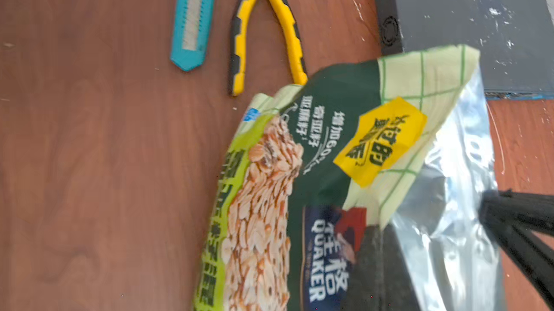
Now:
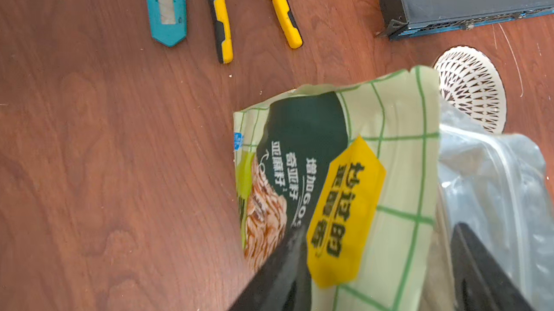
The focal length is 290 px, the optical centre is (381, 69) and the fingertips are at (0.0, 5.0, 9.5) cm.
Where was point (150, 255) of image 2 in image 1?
[108, 290]
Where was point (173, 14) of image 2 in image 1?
[195, 41]
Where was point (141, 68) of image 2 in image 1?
[152, 87]
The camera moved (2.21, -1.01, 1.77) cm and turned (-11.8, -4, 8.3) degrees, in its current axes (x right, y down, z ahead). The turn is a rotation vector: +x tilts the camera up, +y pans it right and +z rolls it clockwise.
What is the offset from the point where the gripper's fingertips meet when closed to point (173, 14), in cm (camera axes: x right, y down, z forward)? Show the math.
Same point in image 1: (195, 41)
Lens distortion: small
Without the rotation = (195, 41) rotated by (11.8, 4, -8.3) degrees = (211, 7)
Parallax in x = 211 - 173 = 38 px
Pixels from centre = 211 - 381 = -170 px
Depth = (focal length * move right - pixels from centre * move ahead) / parallax = (290 * 2.21 - (-170) * 1.77) / 38 = (640.9 - (-300.9)) / 38 = 941.8 / 38 = 24.8 cm
Right of the camera ~ -17.8 cm
Down from the camera ~ -4.5 cm
Offset = (right, down, depth) - fingertips = (-17.8, -4.5, 24.8) - (0.0, 5.0, 9.5) = (-17.8, -9.5, 15.3) cm
Would closing now pinch that exact spot? no
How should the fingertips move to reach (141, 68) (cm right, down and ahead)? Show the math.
Same point in image 1: (152, 87)
Lens distortion: small
Without the rotation = (152, 87) rotated by (11.8, 4, -8.3) degrees = (184, 58)
Parallax in x = 184 - 141 = 43 px
Pixels from centre = 184 - 381 = -197 px
Depth = (focal length * move right - pixels from centre * move ahead) / parallax = (290 * 2.21 - (-197) * 1.77) / 43 = (640.9 - (-348.69)) / 43 = 989.59 / 43 = 23.0 cm
Right of the camera = (x - centre x) * depth / focal length = (141 - 381) * 23.0 / 290 = -19.0 cm
Down from the camera = (y - centre y) * depth / focal length = (68 - 69) * 23.0 / 290 = -0.1 cm
Offset = (right, down, depth) - fingertips = (-19.0, -0.1, 23.0) - (0.0, 5.0, 9.5) = (-19.0, -5.1, 13.5) cm
Would closing now pinch that exact spot? no
